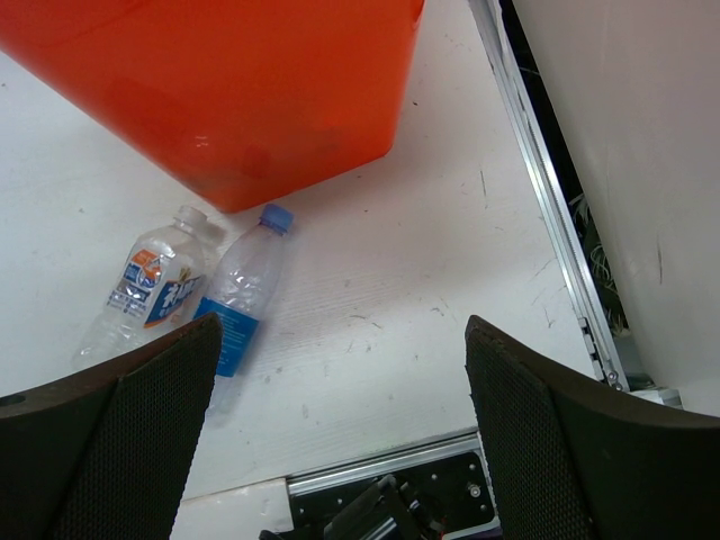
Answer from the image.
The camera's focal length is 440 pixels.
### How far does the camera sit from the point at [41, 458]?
I'd say 2.6 inches.

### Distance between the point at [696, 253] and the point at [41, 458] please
Close to 18.6 inches.

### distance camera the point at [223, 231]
Its depth is about 19.8 inches.

